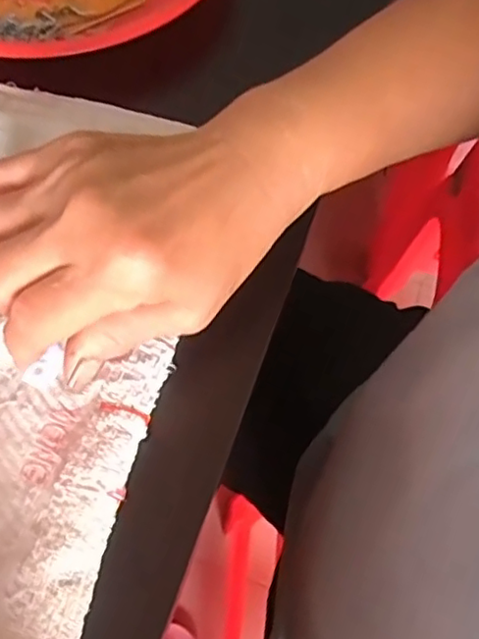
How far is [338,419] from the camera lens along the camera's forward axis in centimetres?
42.9

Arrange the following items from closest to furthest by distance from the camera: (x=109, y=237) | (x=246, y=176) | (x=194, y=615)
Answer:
(x=109, y=237) → (x=246, y=176) → (x=194, y=615)

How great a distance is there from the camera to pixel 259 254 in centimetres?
25.4

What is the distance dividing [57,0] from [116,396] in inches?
11.13

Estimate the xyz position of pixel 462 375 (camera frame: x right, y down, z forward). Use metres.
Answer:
(0.090, 0.023, 0.269)

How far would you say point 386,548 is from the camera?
27.0cm

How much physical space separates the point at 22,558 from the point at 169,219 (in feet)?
0.470

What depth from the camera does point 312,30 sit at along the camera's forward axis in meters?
0.488

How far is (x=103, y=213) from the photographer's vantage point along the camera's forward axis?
21.5 cm

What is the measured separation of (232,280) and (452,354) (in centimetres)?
10.5

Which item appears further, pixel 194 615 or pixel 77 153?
pixel 194 615

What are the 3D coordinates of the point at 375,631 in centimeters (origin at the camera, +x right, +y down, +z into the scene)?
(5.3, 12.3, 25.0)

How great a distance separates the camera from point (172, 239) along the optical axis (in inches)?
8.78

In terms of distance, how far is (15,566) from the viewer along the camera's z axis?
236 millimetres

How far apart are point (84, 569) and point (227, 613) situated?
29.29 inches

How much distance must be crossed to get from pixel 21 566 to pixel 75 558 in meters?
0.022

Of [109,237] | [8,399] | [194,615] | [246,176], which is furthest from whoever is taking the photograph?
[194,615]

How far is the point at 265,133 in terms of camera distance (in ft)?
0.832

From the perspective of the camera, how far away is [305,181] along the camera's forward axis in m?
0.261

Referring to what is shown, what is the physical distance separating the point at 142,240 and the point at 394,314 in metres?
0.400

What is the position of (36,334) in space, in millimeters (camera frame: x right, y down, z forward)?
(-77, 6, 232)

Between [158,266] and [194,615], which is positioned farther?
[194,615]

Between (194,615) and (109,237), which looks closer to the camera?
(109,237)
